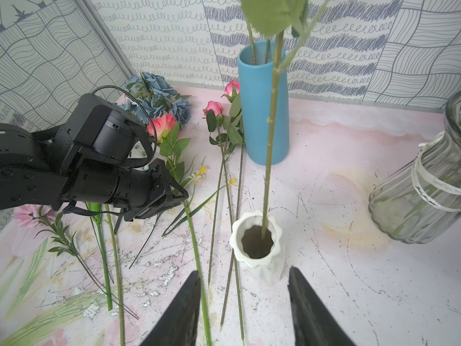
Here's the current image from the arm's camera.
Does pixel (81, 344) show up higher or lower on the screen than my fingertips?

lower

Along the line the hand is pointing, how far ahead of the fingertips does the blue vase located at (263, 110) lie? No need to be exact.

about 26 cm

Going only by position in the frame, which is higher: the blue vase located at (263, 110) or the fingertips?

the blue vase located at (263, 110)

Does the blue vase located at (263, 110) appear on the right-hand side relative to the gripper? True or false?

true

